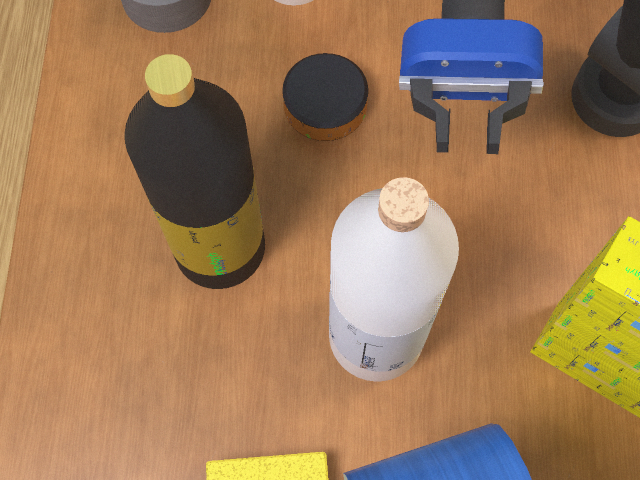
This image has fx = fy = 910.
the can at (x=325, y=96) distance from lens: 89.7 cm
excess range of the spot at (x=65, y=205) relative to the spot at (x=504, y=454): 35.3 cm
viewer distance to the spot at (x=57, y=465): 80.5 cm
